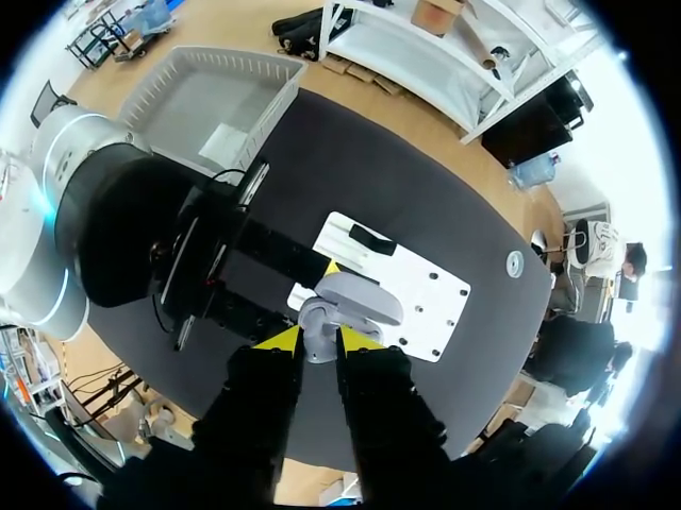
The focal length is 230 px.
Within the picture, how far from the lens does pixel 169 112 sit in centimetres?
31.9

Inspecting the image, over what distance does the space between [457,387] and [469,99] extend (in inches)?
66.98

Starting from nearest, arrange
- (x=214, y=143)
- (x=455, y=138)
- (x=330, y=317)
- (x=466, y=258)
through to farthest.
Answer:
1. (x=330, y=317)
2. (x=214, y=143)
3. (x=466, y=258)
4. (x=455, y=138)

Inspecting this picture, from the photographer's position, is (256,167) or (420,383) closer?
(256,167)

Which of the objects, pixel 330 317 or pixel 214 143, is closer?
pixel 330 317

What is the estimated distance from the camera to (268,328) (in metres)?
0.12

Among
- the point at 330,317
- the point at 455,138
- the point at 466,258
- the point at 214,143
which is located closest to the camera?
the point at 330,317

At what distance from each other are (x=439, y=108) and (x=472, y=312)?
1.30 meters

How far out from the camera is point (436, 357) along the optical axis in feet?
1.14

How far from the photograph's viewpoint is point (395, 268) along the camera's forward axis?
34.4 centimetres

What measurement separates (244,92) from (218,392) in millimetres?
561

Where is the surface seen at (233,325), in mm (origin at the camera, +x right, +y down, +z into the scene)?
(-54, 44, 116)

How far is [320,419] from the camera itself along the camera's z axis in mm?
324

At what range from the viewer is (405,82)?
1.04m

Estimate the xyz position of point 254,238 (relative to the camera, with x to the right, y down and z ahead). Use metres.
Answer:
(-0.040, -0.005, 0.121)

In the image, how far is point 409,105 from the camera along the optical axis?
119.4cm

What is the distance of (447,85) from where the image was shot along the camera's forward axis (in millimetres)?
1070

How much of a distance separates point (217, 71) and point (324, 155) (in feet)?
1.06

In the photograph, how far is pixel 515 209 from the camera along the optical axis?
4.090ft

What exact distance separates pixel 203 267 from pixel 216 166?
288 mm

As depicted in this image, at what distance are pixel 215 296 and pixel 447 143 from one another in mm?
1554

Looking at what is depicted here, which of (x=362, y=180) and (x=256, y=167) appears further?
(x=362, y=180)

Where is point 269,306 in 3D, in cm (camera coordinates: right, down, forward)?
(-8.7, 8.9, 32.6)
